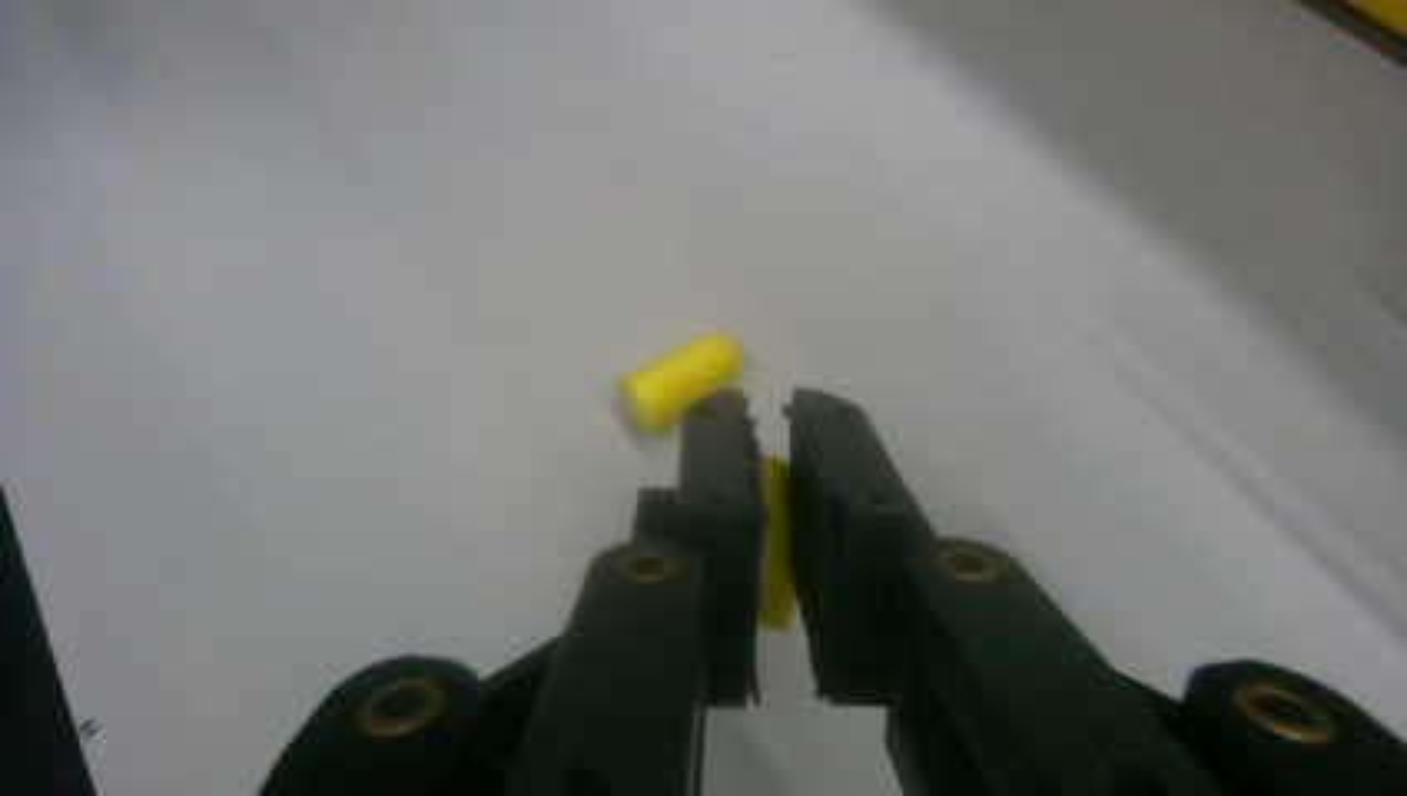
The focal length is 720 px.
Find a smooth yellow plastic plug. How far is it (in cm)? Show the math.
Pixel: (695, 369)
Opposite edges: (631, 407), (738, 354)
Apparent size = √((738 − 631)² + (407 − 354)²) = 119 px
Actual size ≈ 2.4 cm
Depth = focal length × actual size ÷ apparent size = 720 × 2.4 ÷ 119 = 14.5 cm
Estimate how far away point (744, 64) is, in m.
0.187
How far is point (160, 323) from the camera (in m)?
0.157
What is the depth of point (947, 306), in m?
0.157
